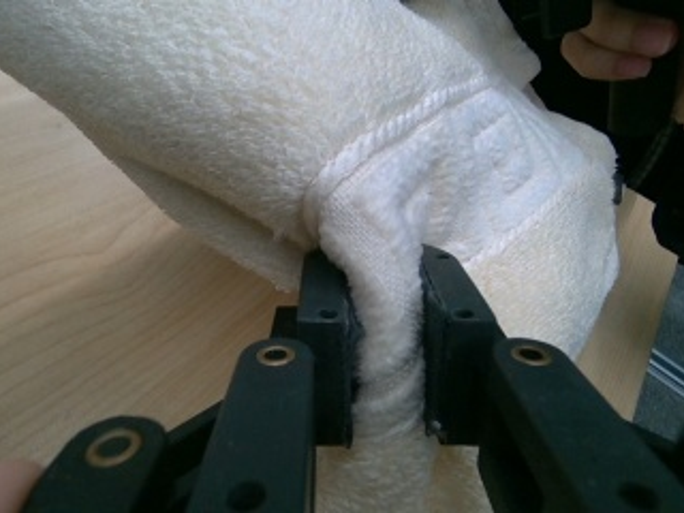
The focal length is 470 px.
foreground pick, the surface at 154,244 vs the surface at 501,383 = the surface at 501,383
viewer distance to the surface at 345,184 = 0.09 m
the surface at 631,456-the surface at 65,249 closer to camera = the surface at 631,456
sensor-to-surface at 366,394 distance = 0.09 m
